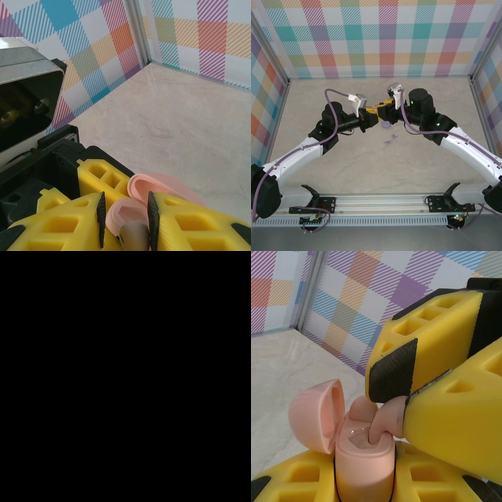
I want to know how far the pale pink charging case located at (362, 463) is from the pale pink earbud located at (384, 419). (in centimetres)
1.6

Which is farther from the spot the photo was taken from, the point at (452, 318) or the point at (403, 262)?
point at (403, 262)

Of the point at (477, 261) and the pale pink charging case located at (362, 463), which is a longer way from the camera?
point at (477, 261)

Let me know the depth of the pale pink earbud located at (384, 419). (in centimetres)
6.9

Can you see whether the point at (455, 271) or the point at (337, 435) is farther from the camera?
point at (455, 271)

